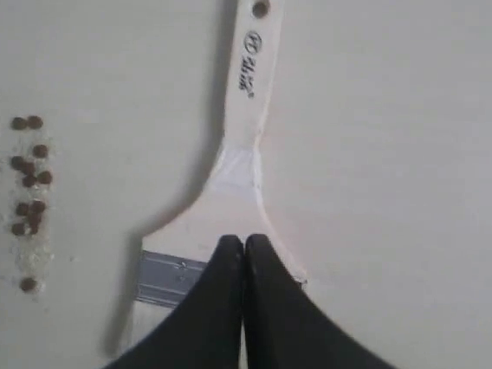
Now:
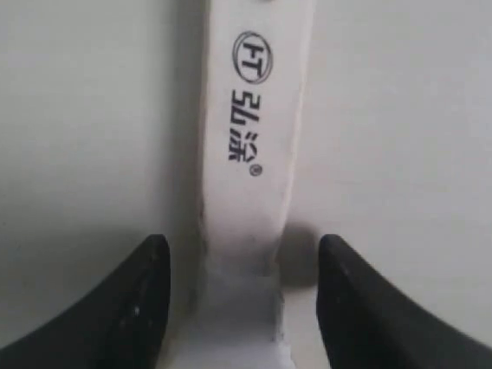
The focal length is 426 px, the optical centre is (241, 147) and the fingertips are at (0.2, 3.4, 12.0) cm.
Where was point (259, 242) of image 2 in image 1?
[249, 133]
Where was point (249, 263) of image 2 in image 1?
[244, 143]
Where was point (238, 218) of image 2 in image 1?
[240, 118]
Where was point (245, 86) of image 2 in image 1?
[248, 54]
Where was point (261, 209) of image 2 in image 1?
[251, 115]
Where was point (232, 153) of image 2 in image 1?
[240, 86]
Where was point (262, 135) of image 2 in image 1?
[255, 78]
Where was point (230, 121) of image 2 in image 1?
[241, 70]
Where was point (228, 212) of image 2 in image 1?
[235, 114]
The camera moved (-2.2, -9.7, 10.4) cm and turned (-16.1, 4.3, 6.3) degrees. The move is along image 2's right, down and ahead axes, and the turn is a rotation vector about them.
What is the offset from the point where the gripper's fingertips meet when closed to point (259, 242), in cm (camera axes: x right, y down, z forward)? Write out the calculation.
Same point in image 1: (249, 133)
Lens distortion: small
Without the rotation = (249, 133) rotated by (16.1, -4.3, -6.3) degrees = (208, 10)
Shift in y = 10 − 242 = -232 px
Pixels from centre = 10 − 147 = -137 px
Depth = (focal length × move down − pixels from centre × move ahead) ÷ shift = (426 × (-9.7) − (-137) × 10.4) ÷ (-232) = (-4132.2 − (-1424.8)) ÷ (-232) = -2707.4 ÷ (-232) = 11.7 cm
Right of the camera = (x − centre x) × depth ÷ focal length = (259 − 241) × 11.7 ÷ 426 = 0.5 cm
Down from the camera = (y − centre y) × depth ÷ focal length = (242 − 147) × 11.7 ÷ 426 = 2.6 cm
From the fingertips = (right, down, depth) − fingertips = (0.5, 2.6, 11.7) − (0.2, 3.4, 12.0) = (0.3, -0.8, -0.3) cm
Would the fingertips close on that exact spot? yes
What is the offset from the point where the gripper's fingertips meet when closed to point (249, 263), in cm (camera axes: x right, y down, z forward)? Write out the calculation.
Same point in image 1: (244, 143)
Lens distortion: small
Without the rotation = (244, 143) rotated by (16.1, -4.3, -6.3) degrees = (204, 21)
Shift in y = 21 − 263 = -242 px
Pixels from centre = 21 − 147 = -126 px
Depth = (focal length × move down − pixels from centre × move ahead) ÷ shift = (426 × (-9.7) − (-126) × 10.4) ÷ (-242) = (-4132.2 − (-1310.4)) ÷ (-242) = -2821.8 ÷ (-242) = 11.7 cm
Right of the camera = (x − centre x) × depth ÷ focal length = (249 − 241) × 11.7 ÷ 426 = 0.2 cm
Down from the camera = (y − centre y) × depth ÷ focal length = (263 − 147) × 11.7 ÷ 426 = 3.2 cm
From the fingertips = (right, down, depth) − fingertips = (0.2, 3.2, 11.7) − (0.2, 3.4, 12.0) = (0.0, -0.2, -0.3) cm
Would the fingertips close on that exact spot? yes
